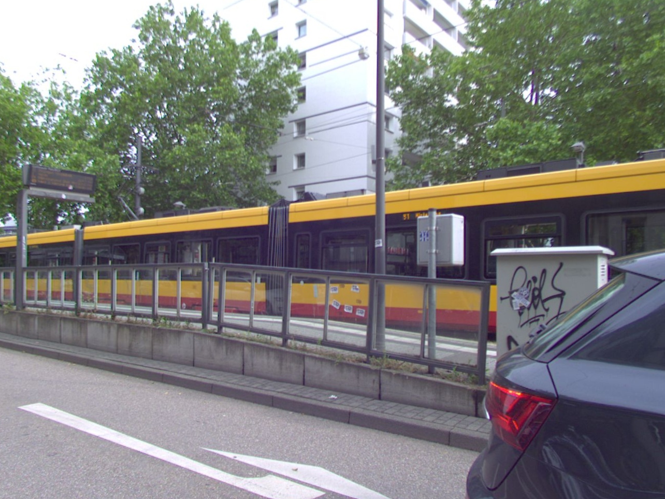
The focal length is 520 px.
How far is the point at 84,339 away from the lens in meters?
8.77

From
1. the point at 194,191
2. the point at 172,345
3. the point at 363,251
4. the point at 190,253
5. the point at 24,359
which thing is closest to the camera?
the point at 172,345

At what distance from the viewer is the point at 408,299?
460 inches

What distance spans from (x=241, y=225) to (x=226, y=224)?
0.67 m

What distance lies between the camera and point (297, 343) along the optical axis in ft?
20.2

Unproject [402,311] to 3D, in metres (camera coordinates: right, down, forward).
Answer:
(1.55, 1.34, 11.79)

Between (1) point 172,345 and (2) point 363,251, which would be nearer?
(1) point 172,345

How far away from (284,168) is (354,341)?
39189 millimetres

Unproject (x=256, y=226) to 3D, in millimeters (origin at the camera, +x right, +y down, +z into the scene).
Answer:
(-2181, -638, 14641)

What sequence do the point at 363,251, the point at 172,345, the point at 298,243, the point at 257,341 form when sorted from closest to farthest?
the point at 257,341, the point at 172,345, the point at 298,243, the point at 363,251

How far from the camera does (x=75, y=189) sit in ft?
39.0

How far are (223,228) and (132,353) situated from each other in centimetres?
784

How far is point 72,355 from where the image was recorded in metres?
8.30

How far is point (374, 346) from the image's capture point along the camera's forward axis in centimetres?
633

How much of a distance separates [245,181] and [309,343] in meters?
33.6

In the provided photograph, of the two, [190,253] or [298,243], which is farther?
[190,253]

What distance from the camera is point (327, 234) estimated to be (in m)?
13.0

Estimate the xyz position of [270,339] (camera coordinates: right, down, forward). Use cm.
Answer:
(-80, 112, 650)

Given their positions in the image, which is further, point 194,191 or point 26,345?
point 194,191

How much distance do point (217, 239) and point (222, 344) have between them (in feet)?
30.0

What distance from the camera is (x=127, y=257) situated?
2213cm

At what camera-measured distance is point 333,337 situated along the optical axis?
6.93 metres

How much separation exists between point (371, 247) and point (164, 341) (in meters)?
6.19
